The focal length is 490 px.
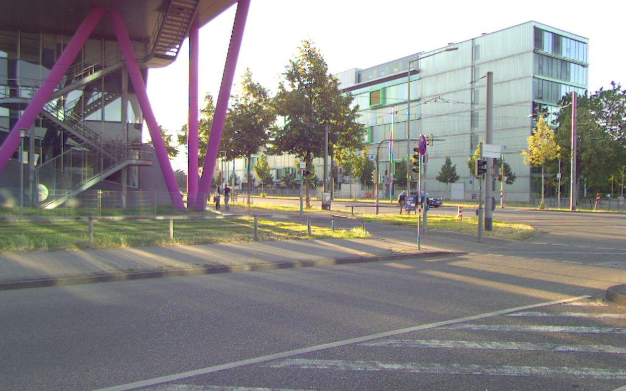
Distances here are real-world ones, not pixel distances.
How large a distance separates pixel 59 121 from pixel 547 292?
30.0 meters

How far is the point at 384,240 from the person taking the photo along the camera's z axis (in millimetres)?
15427

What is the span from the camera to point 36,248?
10968 mm

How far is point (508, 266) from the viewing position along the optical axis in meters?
11.0

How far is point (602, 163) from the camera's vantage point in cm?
7050

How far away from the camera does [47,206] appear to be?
26.2m

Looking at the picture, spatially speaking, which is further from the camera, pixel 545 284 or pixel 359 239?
pixel 359 239

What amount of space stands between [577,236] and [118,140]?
2634cm

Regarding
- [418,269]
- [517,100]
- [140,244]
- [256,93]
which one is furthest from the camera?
[517,100]

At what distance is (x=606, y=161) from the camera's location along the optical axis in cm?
6814

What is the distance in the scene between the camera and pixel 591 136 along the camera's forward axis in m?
63.9

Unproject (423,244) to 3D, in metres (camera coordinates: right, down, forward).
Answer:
(3.30, 1.42, 15.18)

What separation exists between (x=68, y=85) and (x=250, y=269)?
24.4m

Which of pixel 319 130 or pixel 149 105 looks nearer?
pixel 149 105

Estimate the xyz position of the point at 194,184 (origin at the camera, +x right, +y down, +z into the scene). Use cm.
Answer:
(-802, -71, 3251)

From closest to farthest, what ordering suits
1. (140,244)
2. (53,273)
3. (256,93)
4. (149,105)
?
(53,273)
(140,244)
(149,105)
(256,93)

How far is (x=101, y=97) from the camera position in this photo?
38.0 metres

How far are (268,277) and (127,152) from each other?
2451 cm

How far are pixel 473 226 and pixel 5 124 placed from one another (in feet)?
99.6

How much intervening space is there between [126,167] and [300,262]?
2759cm

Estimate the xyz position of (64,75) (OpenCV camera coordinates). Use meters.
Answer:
(-15.50, -7.20, 29.53)

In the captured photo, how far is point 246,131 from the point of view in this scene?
46.3 metres

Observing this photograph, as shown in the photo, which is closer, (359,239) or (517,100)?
(359,239)
